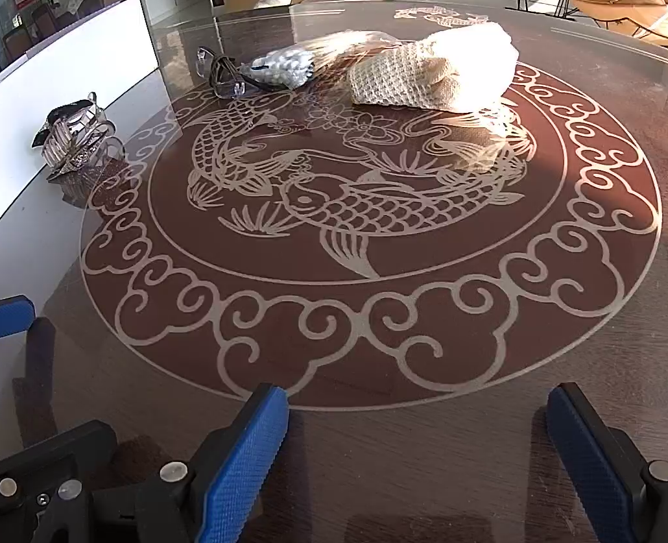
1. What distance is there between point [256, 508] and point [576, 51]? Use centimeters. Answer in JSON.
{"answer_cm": 42.3}
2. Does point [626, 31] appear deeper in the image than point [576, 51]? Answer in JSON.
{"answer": true}
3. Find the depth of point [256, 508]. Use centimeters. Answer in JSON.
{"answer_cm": 10.5}
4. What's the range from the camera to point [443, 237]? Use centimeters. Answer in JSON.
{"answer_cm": 15.9}
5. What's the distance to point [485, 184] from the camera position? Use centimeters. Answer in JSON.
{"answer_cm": 17.7}
